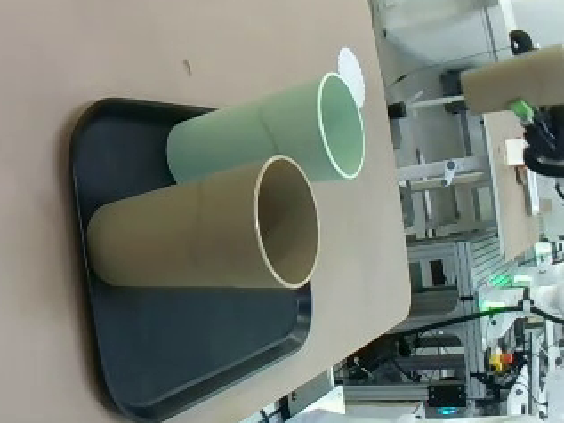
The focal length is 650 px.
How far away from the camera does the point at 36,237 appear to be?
0.431 meters

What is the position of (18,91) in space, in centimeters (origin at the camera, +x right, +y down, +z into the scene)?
(-18.7, -8.8, 43.0)

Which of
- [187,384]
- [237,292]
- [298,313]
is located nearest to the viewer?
[187,384]

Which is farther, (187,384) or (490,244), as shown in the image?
(490,244)

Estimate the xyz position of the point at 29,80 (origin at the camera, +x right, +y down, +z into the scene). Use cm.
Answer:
(-18.3, -9.7, 44.0)

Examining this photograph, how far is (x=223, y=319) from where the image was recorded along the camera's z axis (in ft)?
1.994

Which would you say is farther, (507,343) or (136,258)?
(507,343)

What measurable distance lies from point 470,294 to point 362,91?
1.524 meters

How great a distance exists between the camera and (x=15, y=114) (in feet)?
1.397

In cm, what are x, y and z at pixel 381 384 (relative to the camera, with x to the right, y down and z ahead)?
(44.5, 75.8, 274.8)

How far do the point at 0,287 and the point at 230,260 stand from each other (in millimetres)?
156

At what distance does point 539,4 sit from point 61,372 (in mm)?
4071

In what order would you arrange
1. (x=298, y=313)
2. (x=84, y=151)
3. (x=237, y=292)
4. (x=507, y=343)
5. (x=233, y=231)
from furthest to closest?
(x=507, y=343), (x=298, y=313), (x=237, y=292), (x=84, y=151), (x=233, y=231)

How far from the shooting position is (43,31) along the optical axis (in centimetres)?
45.6

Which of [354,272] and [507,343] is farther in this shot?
[507,343]

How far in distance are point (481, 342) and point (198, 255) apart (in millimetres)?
2082

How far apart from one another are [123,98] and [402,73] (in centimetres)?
408.6

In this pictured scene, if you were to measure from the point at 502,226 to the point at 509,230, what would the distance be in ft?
0.435

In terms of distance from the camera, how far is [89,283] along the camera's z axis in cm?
45.8

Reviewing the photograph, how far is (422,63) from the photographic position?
4.761 m

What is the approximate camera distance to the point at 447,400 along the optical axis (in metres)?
2.414

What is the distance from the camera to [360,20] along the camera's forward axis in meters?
1.069

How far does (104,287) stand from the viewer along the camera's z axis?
47.9 centimetres
